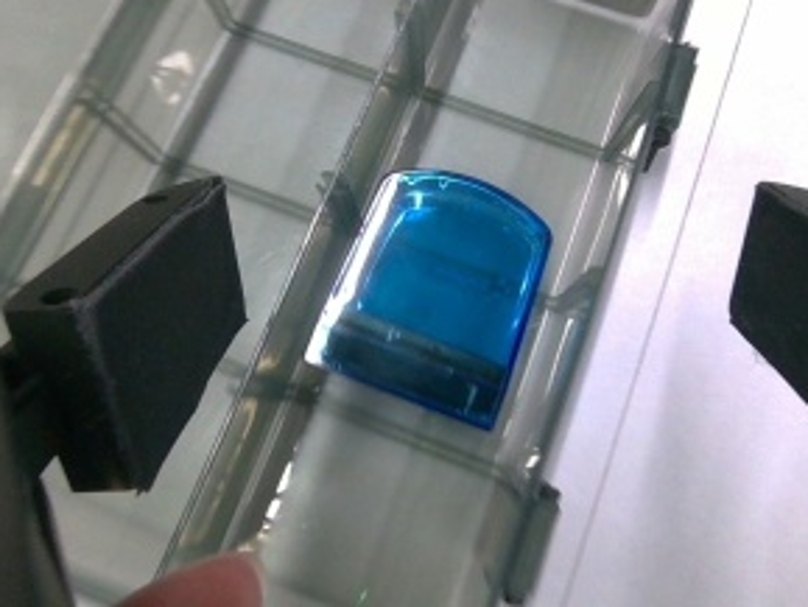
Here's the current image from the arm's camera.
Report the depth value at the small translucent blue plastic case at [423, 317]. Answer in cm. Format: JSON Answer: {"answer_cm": 15.5}
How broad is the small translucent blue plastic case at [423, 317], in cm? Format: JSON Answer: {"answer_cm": 4.9}
